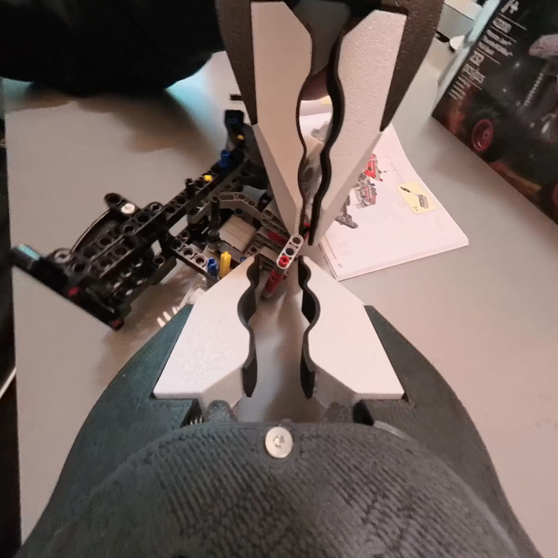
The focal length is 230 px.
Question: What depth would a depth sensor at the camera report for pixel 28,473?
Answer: approximately 122 millimetres

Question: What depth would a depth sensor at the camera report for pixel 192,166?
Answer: approximately 223 millimetres

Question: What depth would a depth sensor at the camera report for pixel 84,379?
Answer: approximately 142 millimetres

